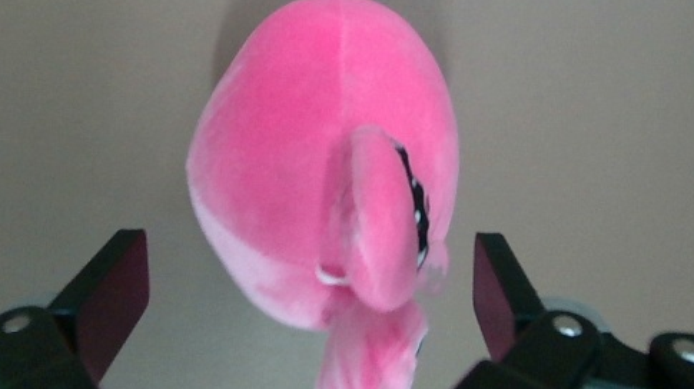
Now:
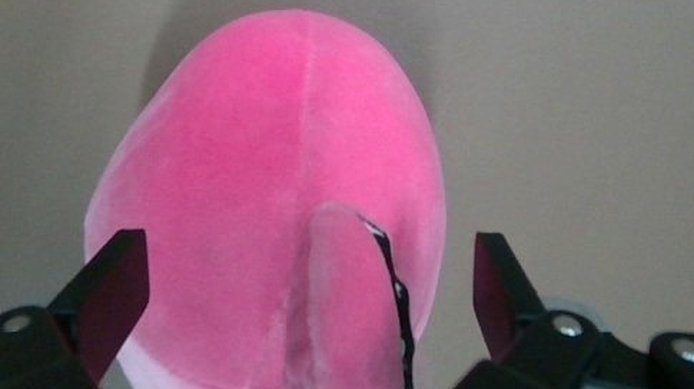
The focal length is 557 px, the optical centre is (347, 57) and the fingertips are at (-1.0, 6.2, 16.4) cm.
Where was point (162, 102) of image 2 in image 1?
[236, 71]
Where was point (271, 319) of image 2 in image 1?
[330, 212]
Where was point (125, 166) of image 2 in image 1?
[215, 120]
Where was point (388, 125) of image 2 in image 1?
[407, 76]
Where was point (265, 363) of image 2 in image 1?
[328, 243]
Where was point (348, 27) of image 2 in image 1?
[372, 4]
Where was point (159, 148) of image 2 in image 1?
[239, 105]
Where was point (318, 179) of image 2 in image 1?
[355, 117]
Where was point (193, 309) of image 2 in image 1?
[276, 210]
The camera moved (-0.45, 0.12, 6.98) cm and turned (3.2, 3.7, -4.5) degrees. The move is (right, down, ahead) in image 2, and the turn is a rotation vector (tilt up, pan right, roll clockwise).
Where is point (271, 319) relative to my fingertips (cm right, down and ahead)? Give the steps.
Same point in image 1: (330, 212)
Lens distortion: small
Without the rotation = (330, 212) rotated by (-3.2, -3.7, 4.5) degrees = (280, 244)
Disparity in y = 244 - 319 = -75 px
Pixels from centre = 244 - 57 = 187 px
Depth = (focal length × move down - pixels from centre × move ahead) / disparity = (557 × 0.12 - 187 × 6.98) / (-75) = (66.84 - 1305.26) / (-75) = -1238.42 / (-75) = 16.5 cm
Right of the camera = (x - centre x) × depth / focal length = (271 - 347) × 16.5 / 557 = -2.3 cm
Down from the camera = (y - centre y) × depth / focal length = (319 - 57) × 16.5 / 557 = 7.8 cm
Offset = (right, down, depth) - fingertips = (-2.3, 7.8, 16.5) - (-1.0, 6.2, 16.4) = (-1.3, 1.6, 0.1) cm
Between the fingers? maybe
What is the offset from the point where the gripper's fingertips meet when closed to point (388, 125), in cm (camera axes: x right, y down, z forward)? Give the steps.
Same point in image 1: (407, 76)
Lens distortion: small
Without the rotation = (407, 76) rotated by (-3.2, -3.7, 4.5) degrees = (368, 110)
Disparity in x = 368 - 388 = -20 px
Pixels from centre = 368 - 347 = 21 px
Depth = (focal length × move right - pixels from centre × move ahead) / disparity = (557 × (-0.45) - 21 × 6.98) / (-20) = (-250.65 - 146.58) / (-20) = -397.23 / (-20) = 19.9 cm
Right of the camera = (x - centre x) × depth / focal length = (388 - 347) × 19.9 / 557 = 1.5 cm
Down from the camera = (y - centre y) × depth / focal length = (125 - 57) × 19.9 / 557 = 2.4 cm
Offset = (right, down, depth) - fingertips = (1.5, 2.4, 19.9) - (-1.0, 6.2, 16.4) = (2.5, -3.8, 3.5) cm
Between the fingers? no
